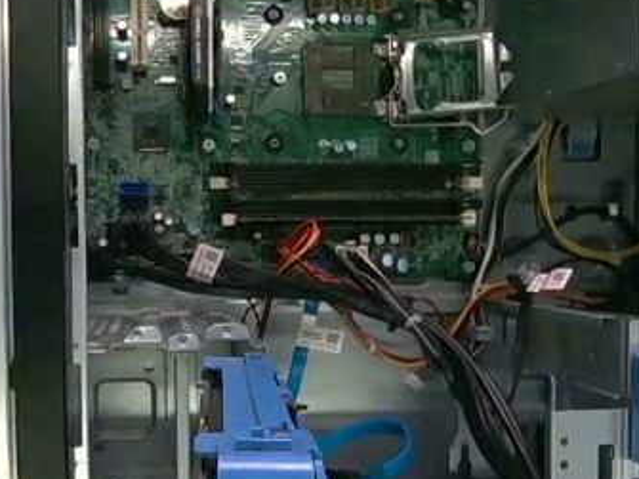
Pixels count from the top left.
Range to the spot at pixel x=603, y=354? Answer in inches. Answer: 13.8
depth from camera for the spot at pixel x=468, y=228
Answer in inches. Answer: 18.6
What's the depth of the spot at pixel x=321, y=306 in this frame? Answer in inches. Answer: 16.4
The spot at pixel x=618, y=96 or the spot at pixel x=565, y=132: which one is farther away from the camera? Answer: spot at pixel x=565, y=132
How distant is the spot at pixel x=618, y=96 from the spot at pixel x=321, y=306? Answer in inches. Answer: 7.2
Judging from the image, how far is the spot at pixel x=117, y=41 from the spot at pixel x=556, y=352? Answer in inches. Answer: 11.3
What's the z-distance of the spot at pixel x=117, y=41 from the camera? Answer in inches. Answer: 16.6
From where this photo was taken, how far away is the spot at pixel x=556, y=352? Answer in inches. Answer: 15.3
